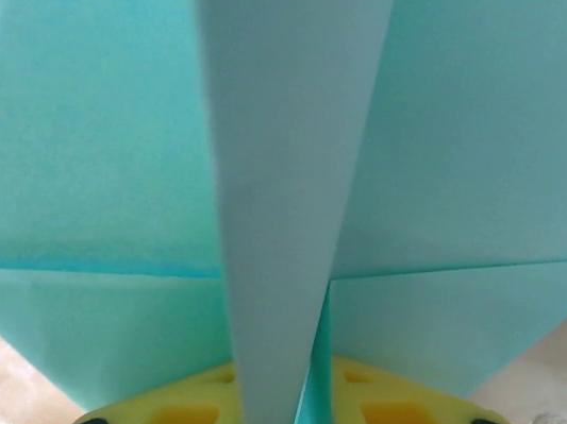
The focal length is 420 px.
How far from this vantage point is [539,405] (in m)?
0.08

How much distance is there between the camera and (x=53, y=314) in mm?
110

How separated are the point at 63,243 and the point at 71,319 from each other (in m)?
0.02

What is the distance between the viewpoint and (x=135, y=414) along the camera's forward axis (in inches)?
2.55

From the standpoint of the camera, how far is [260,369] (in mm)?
95

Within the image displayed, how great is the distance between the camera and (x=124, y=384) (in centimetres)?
11.6

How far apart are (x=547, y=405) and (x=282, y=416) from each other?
5.6cm

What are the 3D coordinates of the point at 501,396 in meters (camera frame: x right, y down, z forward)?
(0.044, 0.037, 0.082)

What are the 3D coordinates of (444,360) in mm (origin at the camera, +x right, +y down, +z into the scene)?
(33, 30, 84)

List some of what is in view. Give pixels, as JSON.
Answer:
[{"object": "plane", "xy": [459, 117]}]

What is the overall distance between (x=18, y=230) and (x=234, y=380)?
0.07 metres

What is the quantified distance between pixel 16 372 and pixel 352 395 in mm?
99

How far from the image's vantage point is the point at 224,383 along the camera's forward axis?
7.6cm

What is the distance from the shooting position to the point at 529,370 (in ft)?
0.26

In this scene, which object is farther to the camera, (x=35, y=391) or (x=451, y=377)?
(x=35, y=391)

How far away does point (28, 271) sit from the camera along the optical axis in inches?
4.22
